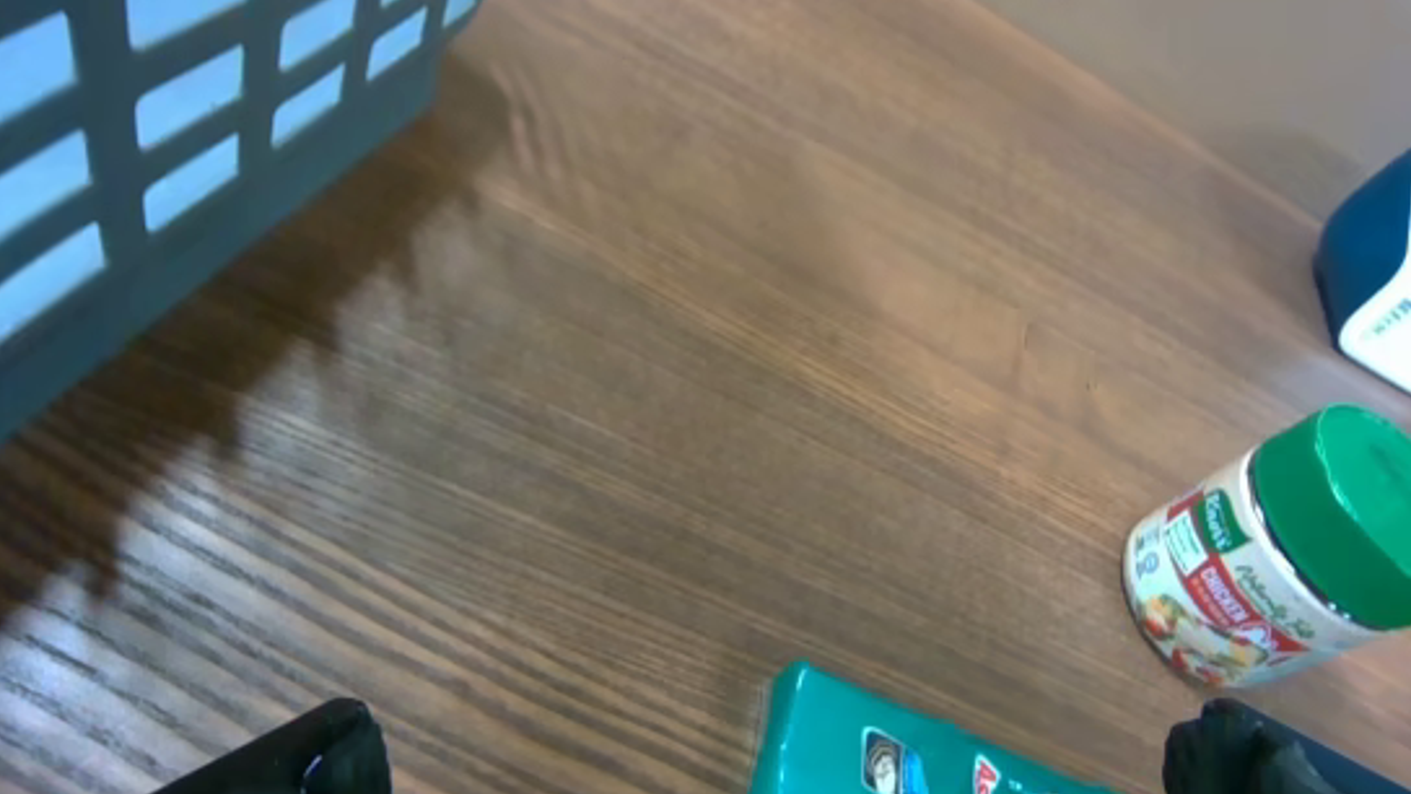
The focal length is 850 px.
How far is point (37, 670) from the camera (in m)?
0.165
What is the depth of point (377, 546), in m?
0.204
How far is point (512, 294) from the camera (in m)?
0.262
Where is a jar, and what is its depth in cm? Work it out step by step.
Position in the image: (1316, 548)
Endpoints: (1252, 449), (1340, 649)
Size in the image = sqrt((1340 - 1252)**2 + (649 - 449)**2) = 219 px
Actual size ~ 6.4 cm
Distance from the camera = focal length * actual size / size in the image = 850 * 6.4 / 219 = 24.8 cm
